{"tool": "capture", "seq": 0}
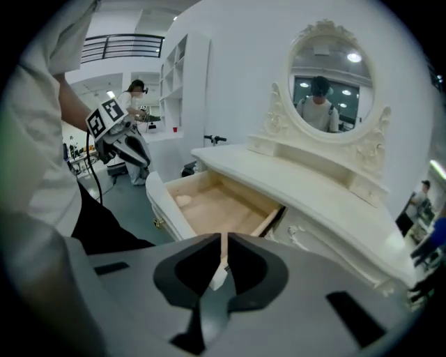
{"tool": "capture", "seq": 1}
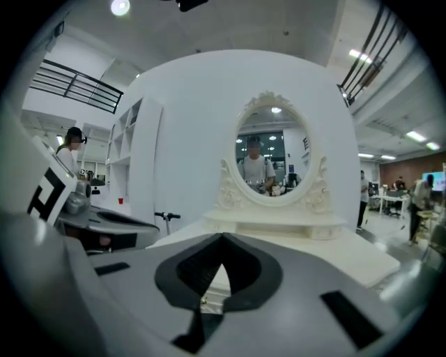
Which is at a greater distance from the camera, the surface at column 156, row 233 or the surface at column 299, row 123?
The surface at column 299, row 123.

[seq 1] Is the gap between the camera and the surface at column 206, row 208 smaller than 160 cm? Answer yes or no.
Yes.

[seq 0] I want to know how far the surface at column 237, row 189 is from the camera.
Approximately 44.1 cm.

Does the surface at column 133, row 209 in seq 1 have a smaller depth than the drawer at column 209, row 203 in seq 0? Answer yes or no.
No.

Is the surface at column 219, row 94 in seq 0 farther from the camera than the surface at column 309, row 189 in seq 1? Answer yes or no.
Yes.

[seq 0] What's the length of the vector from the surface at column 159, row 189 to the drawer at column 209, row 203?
Approximately 18.3 cm.

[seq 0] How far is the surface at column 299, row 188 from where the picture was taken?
Approximately 26.2 cm.

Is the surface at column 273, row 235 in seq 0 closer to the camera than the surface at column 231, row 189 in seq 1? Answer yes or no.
Yes.

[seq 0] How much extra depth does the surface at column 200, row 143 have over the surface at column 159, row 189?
Approximately 85.9 cm.

